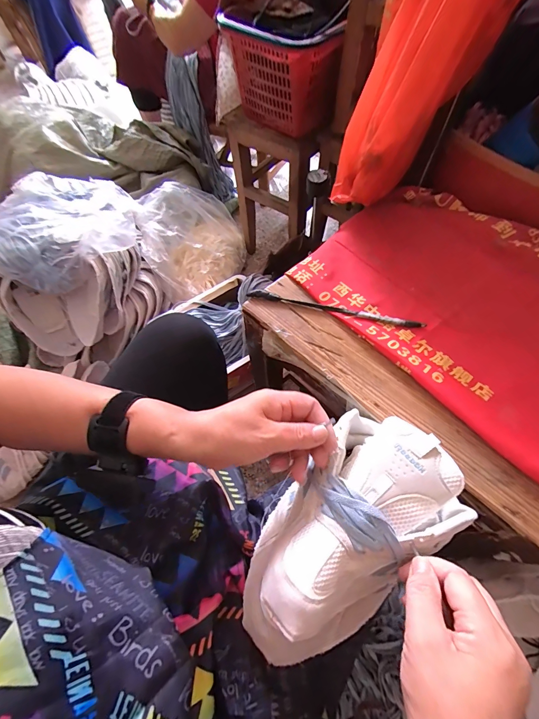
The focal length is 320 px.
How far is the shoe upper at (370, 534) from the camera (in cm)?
29.0
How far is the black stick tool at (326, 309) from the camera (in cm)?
42.0
